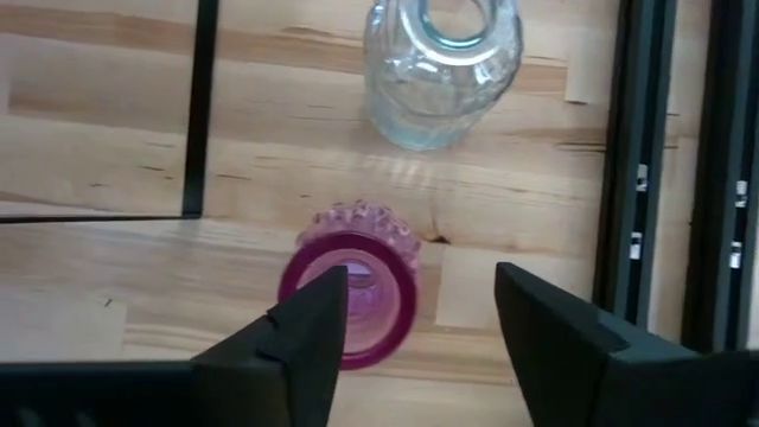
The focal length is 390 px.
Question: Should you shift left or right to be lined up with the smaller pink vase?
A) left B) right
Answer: A

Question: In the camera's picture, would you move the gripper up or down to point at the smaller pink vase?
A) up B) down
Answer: A

